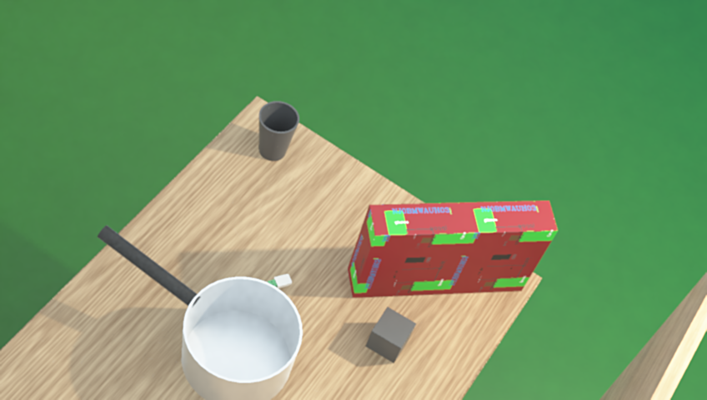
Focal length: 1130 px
More than 0.022m wide: is that true of the cube at pixel [390, 334]? Reply YES or NO.
YES.

Depth to the box at pixel [449, 247], please. Use metres. Round it.
Roughly 1.7m.

Give the depth of the pot relative to the camera. Use metres. Round it.
Estimated at 1.7m.

